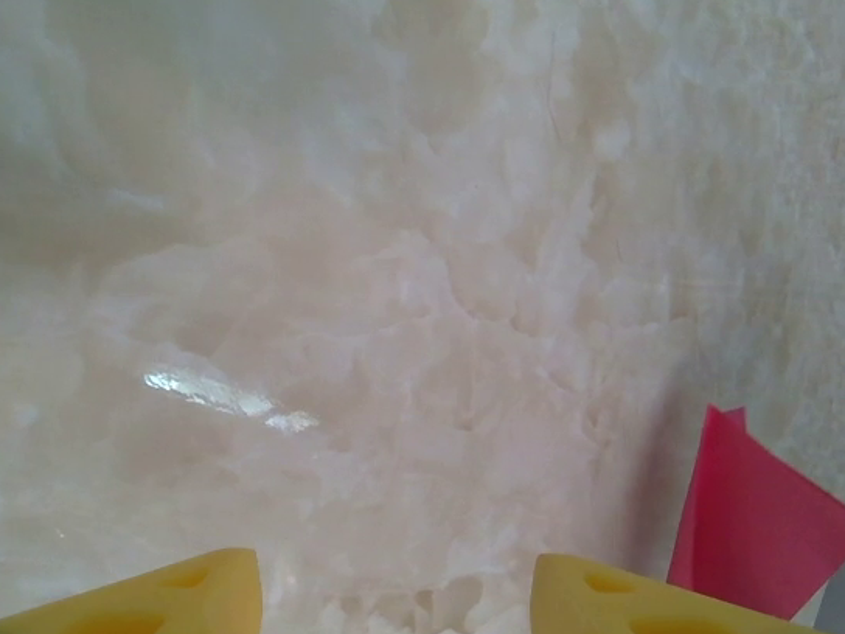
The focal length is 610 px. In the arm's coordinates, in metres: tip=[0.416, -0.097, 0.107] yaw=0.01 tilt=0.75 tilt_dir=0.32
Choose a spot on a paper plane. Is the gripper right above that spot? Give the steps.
Paper plane: pixel (751, 526)
Where the gripper would land: (167, 425)
Error right in the picture ≈ 0.250 m
Error up in the picture ≈ -0.093 m
Picture right, in the arm's axes = (cos(yaw), sin(yaw)) = (cos(0.01), sin(0.01)) = (1.000, 0.010)
Picture up, in the arm's axes = (-sin(yaw), cos(yaw)) = (-0.010, 1.000)
Move = error right × picture right + error up × picture up = 0.250 × (1.000, 0.010) + (-0.093) × (-0.010, 1.000) = (0.251, -0.090) m
Target = tip + move = (0.416, -0.097) + (0.251, -0.090) = (0.667, -0.187) m
Length of the move = √(0.251² + (-0.090)²) = 0.267 m
Lined up (within 0.02 m)? 0.267 ≥ 0.02, so no
